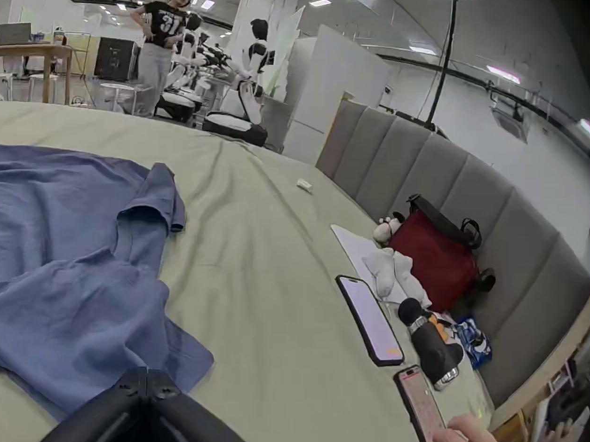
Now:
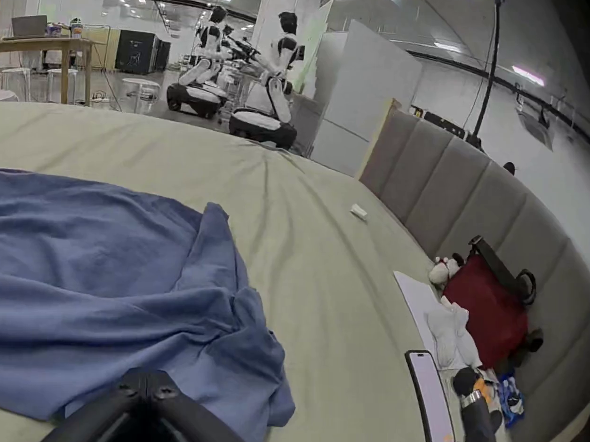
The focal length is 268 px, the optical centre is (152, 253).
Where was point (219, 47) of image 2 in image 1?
[195, 54]
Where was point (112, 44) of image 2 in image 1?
[92, 51]
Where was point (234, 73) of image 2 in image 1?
[209, 79]
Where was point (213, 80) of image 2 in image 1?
[189, 86]
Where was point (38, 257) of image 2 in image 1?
[29, 194]
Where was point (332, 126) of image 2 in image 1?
[300, 126]
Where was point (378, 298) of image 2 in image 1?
[309, 238]
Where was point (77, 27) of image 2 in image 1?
[59, 34]
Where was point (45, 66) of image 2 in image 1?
[26, 72]
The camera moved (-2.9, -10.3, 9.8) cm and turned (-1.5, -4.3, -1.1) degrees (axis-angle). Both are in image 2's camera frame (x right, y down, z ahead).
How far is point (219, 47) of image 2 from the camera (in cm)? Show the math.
Match in image 1: (195, 54)
Lens distortion: too large to triangulate
Depth ~ 256.5 cm
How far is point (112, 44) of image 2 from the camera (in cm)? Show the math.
Match in image 1: (92, 51)
Lens distortion: too large to triangulate
Depth ~ 593.0 cm
